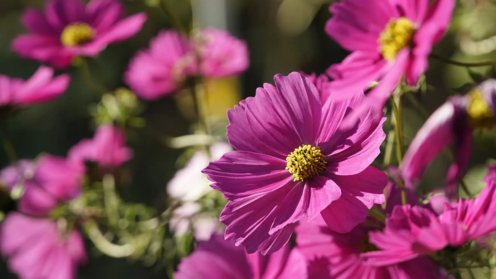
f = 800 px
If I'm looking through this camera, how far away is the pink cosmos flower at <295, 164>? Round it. 31 centimeters.
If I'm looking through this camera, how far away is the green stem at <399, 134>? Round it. 31 centimeters.
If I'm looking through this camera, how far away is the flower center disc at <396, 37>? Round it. 32 centimeters.
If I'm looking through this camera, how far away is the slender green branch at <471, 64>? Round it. 32 centimeters.
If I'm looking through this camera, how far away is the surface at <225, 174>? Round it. 30 centimeters.
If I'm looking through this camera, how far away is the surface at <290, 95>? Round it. 31 centimeters.
